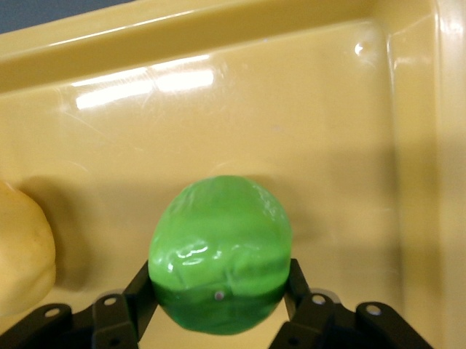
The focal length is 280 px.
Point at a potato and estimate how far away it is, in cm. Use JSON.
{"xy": [26, 238], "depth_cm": 17.2}
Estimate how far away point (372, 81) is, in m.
0.16
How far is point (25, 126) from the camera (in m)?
0.20
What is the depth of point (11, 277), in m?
0.16
